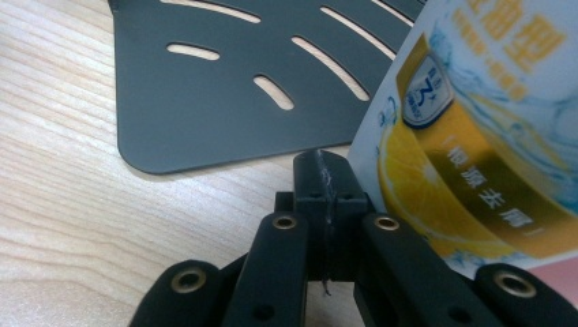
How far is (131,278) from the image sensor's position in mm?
90

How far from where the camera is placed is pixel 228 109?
13.2 centimetres

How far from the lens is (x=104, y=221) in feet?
0.319

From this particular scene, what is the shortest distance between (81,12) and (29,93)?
5.7cm

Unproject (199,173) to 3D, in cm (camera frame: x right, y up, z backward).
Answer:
(-3.4, -0.4, -11.3)

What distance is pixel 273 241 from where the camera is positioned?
0.217 ft

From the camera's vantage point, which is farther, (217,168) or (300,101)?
(300,101)

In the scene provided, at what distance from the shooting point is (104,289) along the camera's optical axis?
87 millimetres

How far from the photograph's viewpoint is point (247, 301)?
0.050m

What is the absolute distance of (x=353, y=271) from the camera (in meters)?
0.081

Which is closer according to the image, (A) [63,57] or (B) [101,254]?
(B) [101,254]

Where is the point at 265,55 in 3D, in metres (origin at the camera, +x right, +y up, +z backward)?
(-0.012, 0.058, -0.157)

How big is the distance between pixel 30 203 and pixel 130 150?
0.034m

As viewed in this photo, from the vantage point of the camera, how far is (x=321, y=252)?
8.0 centimetres

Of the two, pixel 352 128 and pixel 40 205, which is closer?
pixel 40 205

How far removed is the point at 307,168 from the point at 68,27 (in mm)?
138

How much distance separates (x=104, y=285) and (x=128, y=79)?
86 millimetres

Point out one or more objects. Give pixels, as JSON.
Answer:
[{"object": "white bottle", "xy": [477, 128]}]
